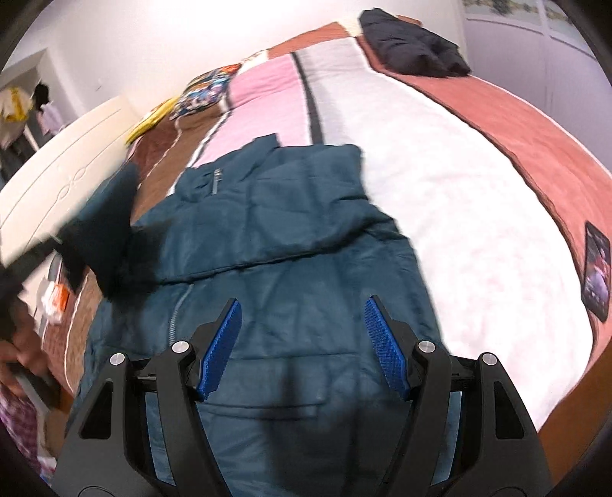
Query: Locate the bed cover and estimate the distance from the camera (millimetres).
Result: column 440, row 199, 263 millimetres
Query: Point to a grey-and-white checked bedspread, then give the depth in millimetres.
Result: not in frame
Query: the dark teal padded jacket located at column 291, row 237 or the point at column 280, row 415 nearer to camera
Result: point at column 280, row 415
